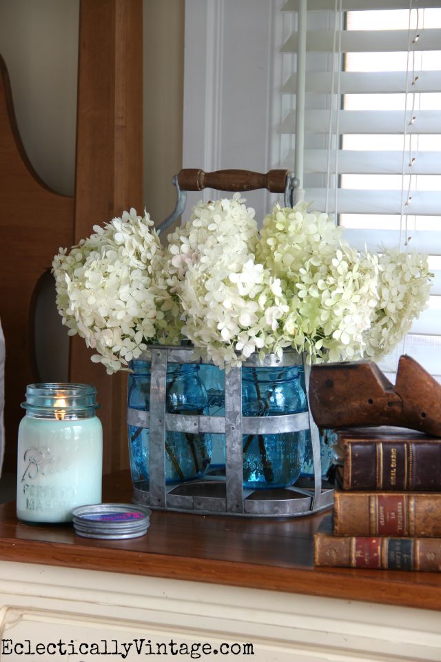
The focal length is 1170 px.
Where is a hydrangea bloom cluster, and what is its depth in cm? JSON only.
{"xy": [238, 287], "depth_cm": 103.3}
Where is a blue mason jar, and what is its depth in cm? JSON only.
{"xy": [177, 443], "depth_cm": 116.1}
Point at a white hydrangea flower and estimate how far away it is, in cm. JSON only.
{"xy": [113, 289], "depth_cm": 109.5}
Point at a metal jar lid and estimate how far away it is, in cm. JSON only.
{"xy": [111, 520], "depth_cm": 105.3}
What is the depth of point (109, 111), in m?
1.34
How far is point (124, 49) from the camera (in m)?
1.35
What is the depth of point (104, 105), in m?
1.35
